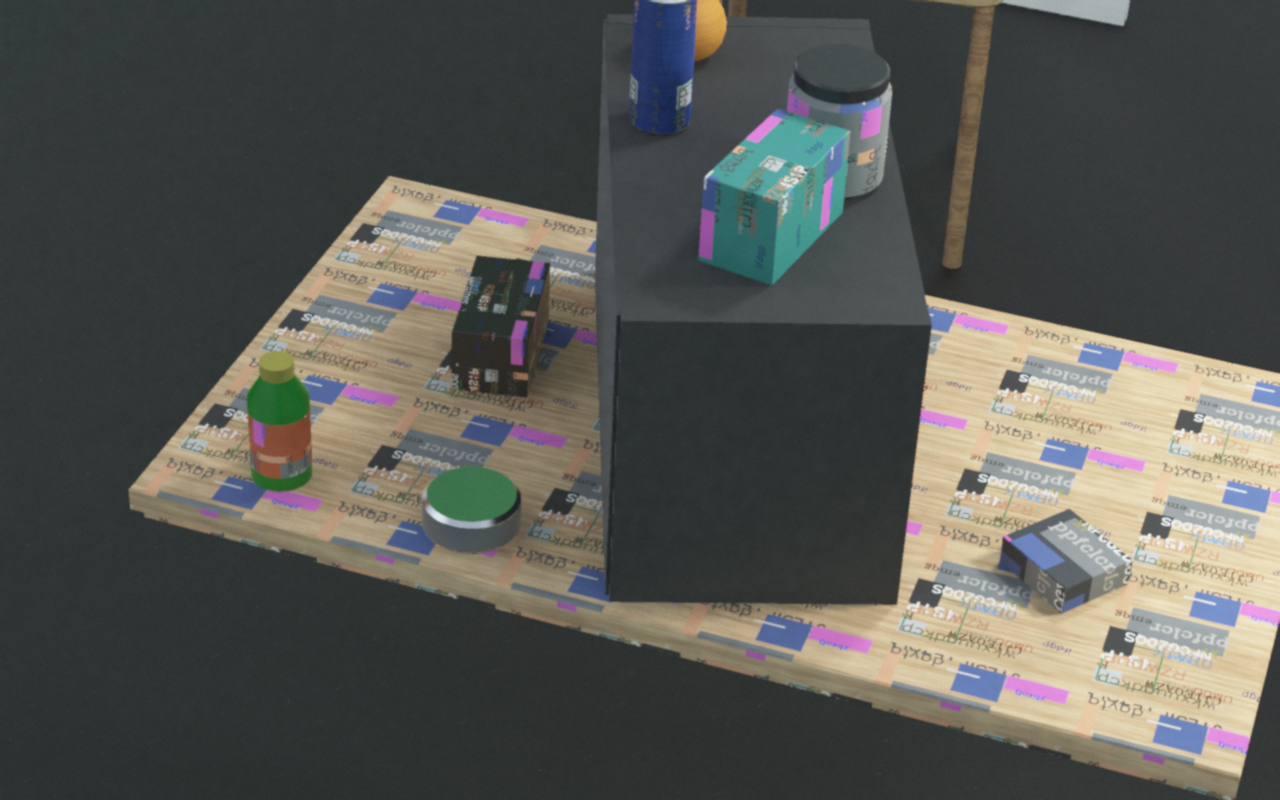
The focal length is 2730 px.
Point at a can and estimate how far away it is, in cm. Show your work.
Pixel: (471, 510)
Endpoints: (422, 510), (520, 510)
Apparent size = 520 - 422 = 98 px
True size ≈ 8.3 cm
Depth = focal length * true size / apparent size = 2730 * 8.3 / 98 = 231.2 cm
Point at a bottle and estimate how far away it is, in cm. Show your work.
Pixel: (279, 425)
Endpoints: (248, 422), (310, 419)
Apparent size = sqrt((310 - 248)^2 + (422 - 419)^2) = 62 px
True size ≈ 5.3 cm
Depth = focal length * true size / apparent size = 2730 * 5.3 / 62 = 233.4 cm
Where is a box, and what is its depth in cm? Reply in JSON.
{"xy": [773, 196], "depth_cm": 212.4}
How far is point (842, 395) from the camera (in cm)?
216.6
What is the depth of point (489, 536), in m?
2.317
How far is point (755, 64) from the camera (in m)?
2.454
